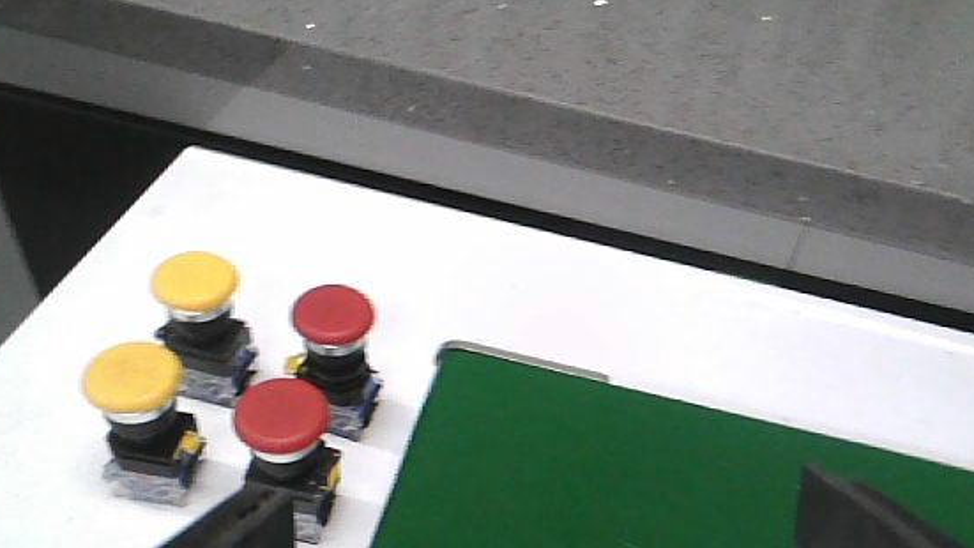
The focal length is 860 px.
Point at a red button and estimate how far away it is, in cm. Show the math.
Position in the image: (333, 315)
Edges: (292, 314), (373, 314)
Span in the image = 373 − 292 = 81 px
True span ≈ 3.6 cm
Depth = focal length × true span ÷ span in the image = 860 × 3.6 ÷ 81 = 38.2 cm
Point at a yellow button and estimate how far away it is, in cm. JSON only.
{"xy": [195, 281], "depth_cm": 39.8}
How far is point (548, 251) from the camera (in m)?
0.565
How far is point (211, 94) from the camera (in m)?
0.569
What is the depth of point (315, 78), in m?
0.539
